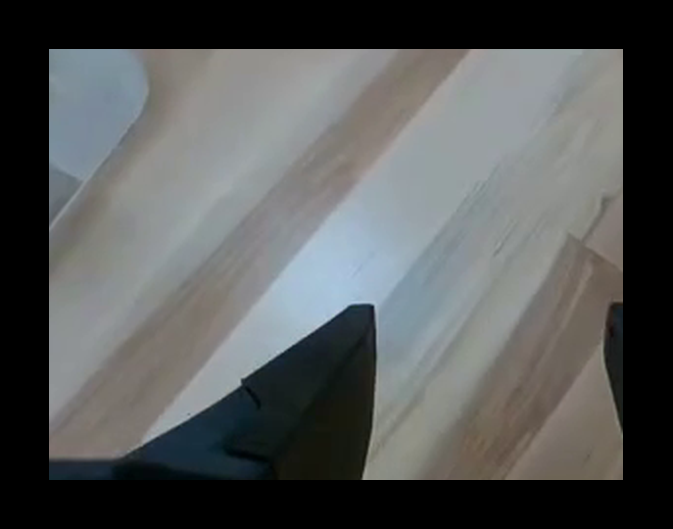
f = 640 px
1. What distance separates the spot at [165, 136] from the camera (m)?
Looks like 0.307 metres.
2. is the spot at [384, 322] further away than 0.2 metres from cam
Yes
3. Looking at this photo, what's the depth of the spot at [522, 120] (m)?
0.291 metres or so.
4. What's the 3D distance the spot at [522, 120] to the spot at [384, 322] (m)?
The distance is about 0.116 metres.
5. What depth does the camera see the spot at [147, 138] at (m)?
The camera is 0.307 metres from the spot at [147, 138].
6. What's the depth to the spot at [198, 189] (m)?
Around 0.301 metres.
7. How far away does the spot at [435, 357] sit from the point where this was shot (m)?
The camera is 0.278 metres from the spot at [435, 357].
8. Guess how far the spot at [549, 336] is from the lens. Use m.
It's roughly 0.274 metres from the lens.
